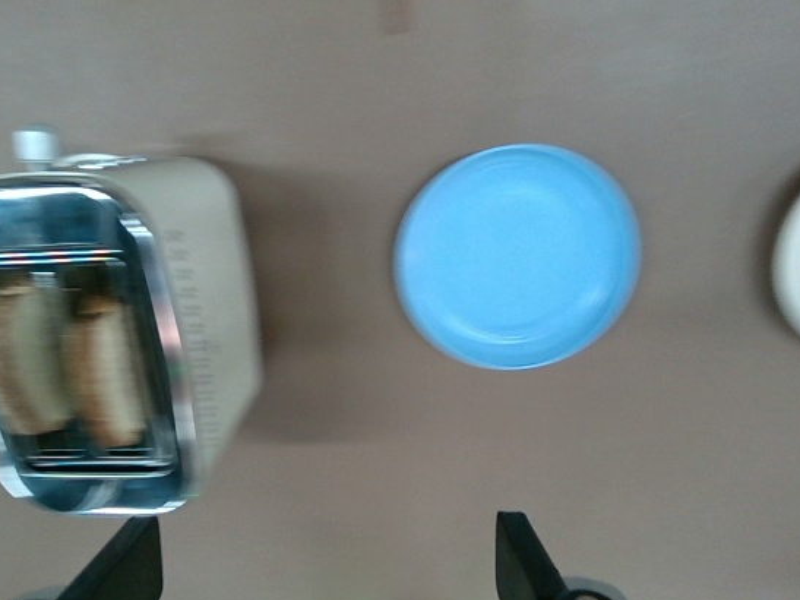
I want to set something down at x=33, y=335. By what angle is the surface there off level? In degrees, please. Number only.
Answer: 88
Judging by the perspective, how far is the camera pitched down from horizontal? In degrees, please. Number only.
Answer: 72
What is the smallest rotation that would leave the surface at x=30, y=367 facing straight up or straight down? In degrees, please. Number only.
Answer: 87
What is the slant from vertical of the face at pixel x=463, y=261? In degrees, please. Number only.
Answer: 87
